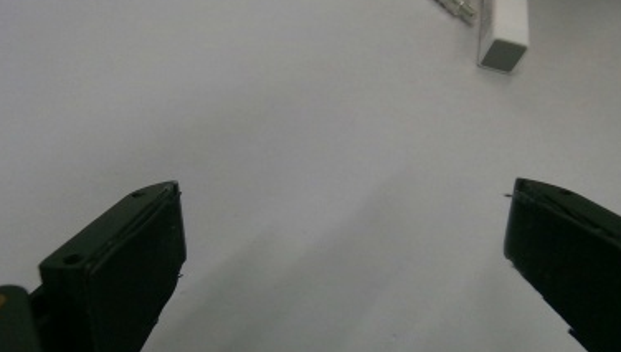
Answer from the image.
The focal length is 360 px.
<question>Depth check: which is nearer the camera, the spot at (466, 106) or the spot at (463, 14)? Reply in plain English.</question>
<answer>It's the spot at (466, 106).</answer>
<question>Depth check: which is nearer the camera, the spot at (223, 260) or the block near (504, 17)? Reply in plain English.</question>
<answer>It's the spot at (223, 260).</answer>
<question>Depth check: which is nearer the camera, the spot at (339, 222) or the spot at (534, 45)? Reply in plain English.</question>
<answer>It's the spot at (339, 222).</answer>
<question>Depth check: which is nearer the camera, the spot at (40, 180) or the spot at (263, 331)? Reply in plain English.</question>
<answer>It's the spot at (263, 331).</answer>
